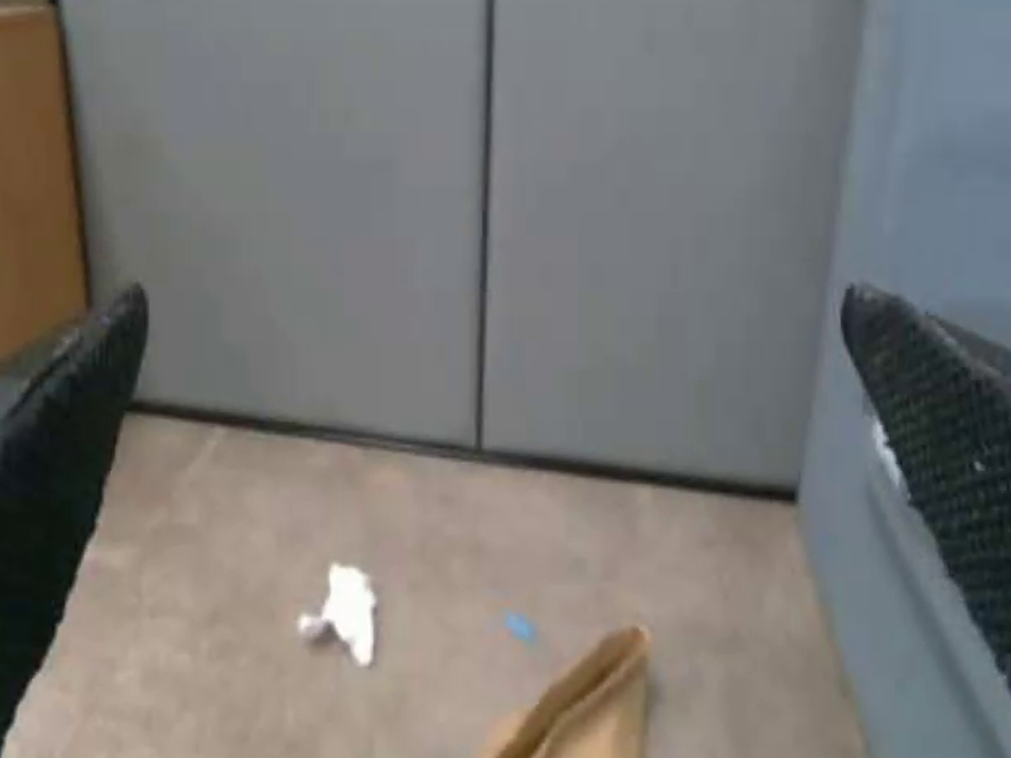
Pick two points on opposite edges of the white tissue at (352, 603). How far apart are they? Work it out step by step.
Physical size ≈ 7.1 cm
Opposite edges: (336, 638), (366, 575)
Size in the image = sqrt((366 - 336)^2 + (638 - 575)^2) = 70 px
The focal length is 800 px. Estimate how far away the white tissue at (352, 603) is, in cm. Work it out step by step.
Depth = focal length * physical size / size in the image = 800 * 7.1 / 70 = 81.1 cm
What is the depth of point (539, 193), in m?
0.977
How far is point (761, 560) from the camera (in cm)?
94.5
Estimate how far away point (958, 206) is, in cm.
67.7
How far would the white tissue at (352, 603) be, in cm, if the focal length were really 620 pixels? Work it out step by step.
Depth = focal length * physical size / size in the image = 620 * 7.1 / 70 = 62.9 cm
